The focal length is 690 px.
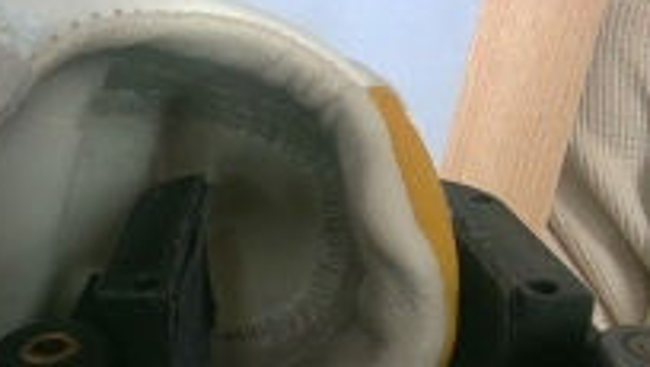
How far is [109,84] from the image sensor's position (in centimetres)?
9.9

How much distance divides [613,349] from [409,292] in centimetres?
2.1

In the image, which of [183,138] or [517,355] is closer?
[517,355]

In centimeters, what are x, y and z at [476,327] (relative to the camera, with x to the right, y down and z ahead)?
(1.7, 1.7, 8.2)

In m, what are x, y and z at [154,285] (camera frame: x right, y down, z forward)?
(-0.019, 0.011, 0.073)

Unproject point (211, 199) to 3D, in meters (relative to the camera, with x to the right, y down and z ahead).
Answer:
(-0.017, 0.002, 0.102)

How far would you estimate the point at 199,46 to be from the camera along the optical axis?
71 mm

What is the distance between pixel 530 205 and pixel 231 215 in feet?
0.347

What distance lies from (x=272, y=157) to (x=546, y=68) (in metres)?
0.103

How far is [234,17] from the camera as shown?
0.237ft

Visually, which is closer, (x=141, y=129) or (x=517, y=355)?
(x=517, y=355)

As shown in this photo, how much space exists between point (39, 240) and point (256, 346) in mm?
33

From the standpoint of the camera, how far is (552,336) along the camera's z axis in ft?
0.248

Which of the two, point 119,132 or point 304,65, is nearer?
point 304,65

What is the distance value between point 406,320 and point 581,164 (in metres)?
0.176

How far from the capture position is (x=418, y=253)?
7.1 cm

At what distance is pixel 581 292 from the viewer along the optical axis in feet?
0.248

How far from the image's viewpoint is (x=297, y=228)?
0.098 m

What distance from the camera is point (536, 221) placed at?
18.8cm

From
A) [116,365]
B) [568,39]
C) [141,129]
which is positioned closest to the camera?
[116,365]

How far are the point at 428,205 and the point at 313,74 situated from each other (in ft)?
0.059

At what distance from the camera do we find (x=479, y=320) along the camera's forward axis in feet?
0.266

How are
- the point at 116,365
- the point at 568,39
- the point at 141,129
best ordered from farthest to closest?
1. the point at 568,39
2. the point at 141,129
3. the point at 116,365
